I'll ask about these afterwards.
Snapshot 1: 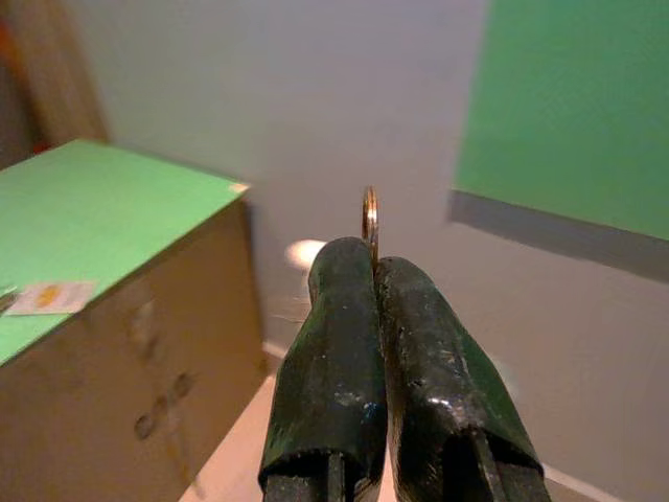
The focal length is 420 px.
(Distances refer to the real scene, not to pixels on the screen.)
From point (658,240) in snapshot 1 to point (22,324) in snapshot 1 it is 0.671 m.
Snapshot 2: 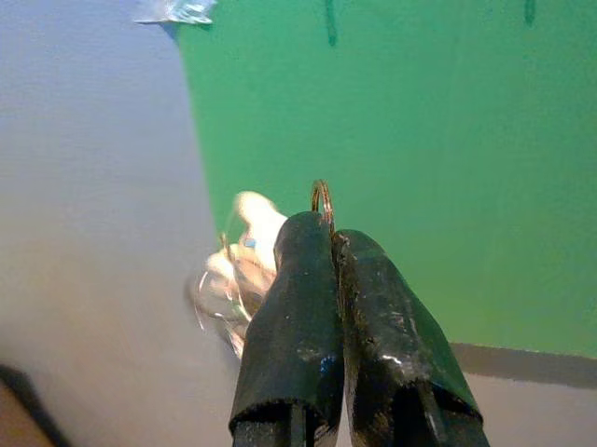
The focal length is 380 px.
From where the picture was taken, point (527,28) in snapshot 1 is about 0.396 m away.
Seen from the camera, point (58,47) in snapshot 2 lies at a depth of 0.248 m.
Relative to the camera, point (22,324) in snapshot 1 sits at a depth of 0.445 m.
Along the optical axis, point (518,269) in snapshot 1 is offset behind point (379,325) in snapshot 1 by 0.459 m.
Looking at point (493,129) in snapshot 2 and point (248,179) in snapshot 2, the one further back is point (248,179) in snapshot 2.
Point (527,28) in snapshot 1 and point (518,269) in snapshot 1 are 0.276 m apart.
